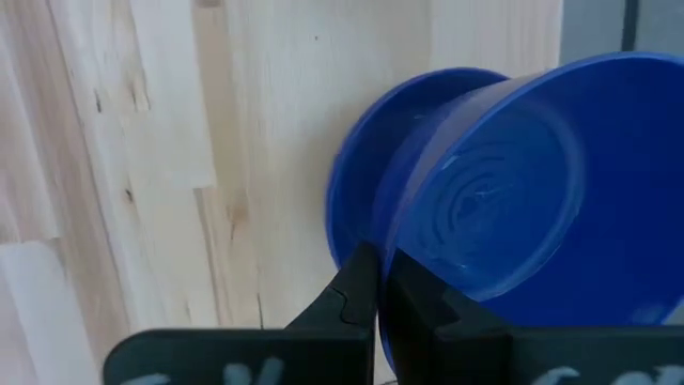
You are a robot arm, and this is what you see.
<question>Find the depth of the top blue bowl located at (502, 183).
A. 67 millimeters
B. 14 millimeters
C. 31 millimeters
D. 144 millimeters</question>
<answer>D.</answer>
<question>Let me check the distance from the spot at (193, 257) to the top blue bowl located at (502, 183).
A. 542 millimeters
B. 276 millimeters</question>
<answer>B.</answer>
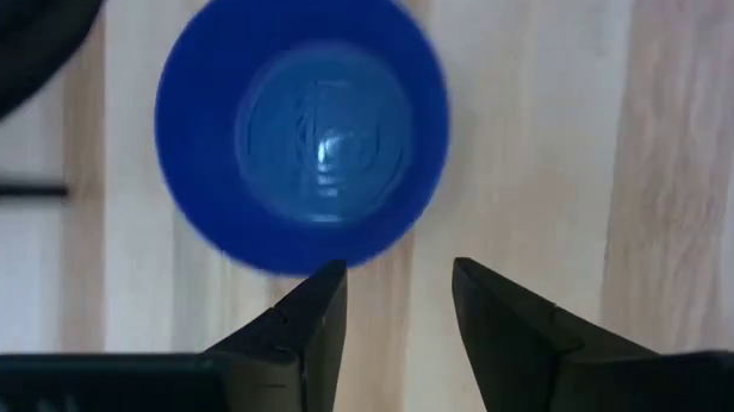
<question>Find the depth of the blue bowl located at (302, 130).
A. 308 millimeters
B. 197 millimeters
C. 126 millimeters</question>
<answer>B.</answer>
<question>Let me check the distance from the spot at (151, 80) to the blue bowl located at (302, 130).
A. 41 millimeters
B. 91 millimeters</question>
<answer>B.</answer>
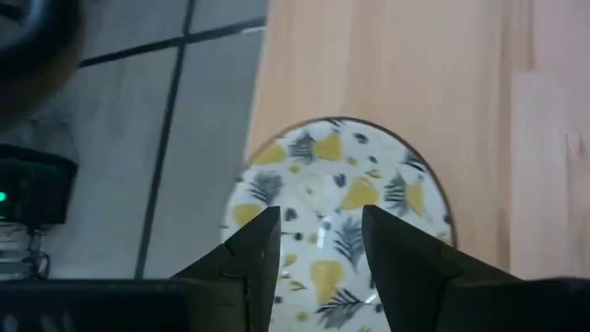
<question>Find the depth of the spot at (394, 33).
A. 135 millimeters
B. 235 millimeters</question>
<answer>B.</answer>
<question>Let me check the distance from the spot at (80, 140) to the spot at (568, 189).
A. 448 millimeters
B. 801 millimeters
C. 2561 millimeters
D. 1432 millimeters</question>
<answer>C.</answer>
